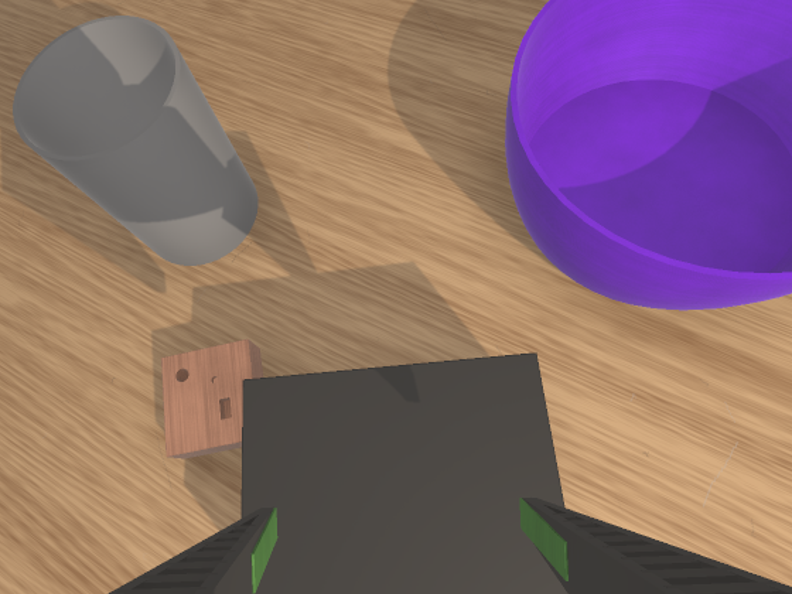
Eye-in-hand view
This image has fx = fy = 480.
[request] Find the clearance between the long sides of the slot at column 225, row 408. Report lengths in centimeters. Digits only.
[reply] 0.7
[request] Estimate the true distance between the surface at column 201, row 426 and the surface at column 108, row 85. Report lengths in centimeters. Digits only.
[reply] 21.3
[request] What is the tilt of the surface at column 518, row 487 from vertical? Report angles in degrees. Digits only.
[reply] 90
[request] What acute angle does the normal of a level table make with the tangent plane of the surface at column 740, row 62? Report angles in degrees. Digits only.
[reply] 18
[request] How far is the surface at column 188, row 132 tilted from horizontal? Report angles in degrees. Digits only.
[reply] 90
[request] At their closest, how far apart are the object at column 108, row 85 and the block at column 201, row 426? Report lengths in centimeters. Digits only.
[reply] 7.1
